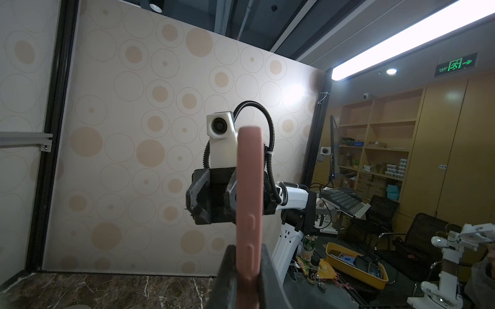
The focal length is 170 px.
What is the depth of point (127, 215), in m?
0.697
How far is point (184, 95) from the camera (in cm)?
70.5
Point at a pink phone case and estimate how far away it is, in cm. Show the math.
Pixel: (250, 164)
Endpoints: (236, 217), (262, 217)
Span in pixels = 262 − 236 = 26 px
Physical span ≈ 1.0 cm
Depth = focal length × physical span / span in pixels = 170 × 1.0 / 26 = 6.5 cm
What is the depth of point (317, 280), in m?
0.813
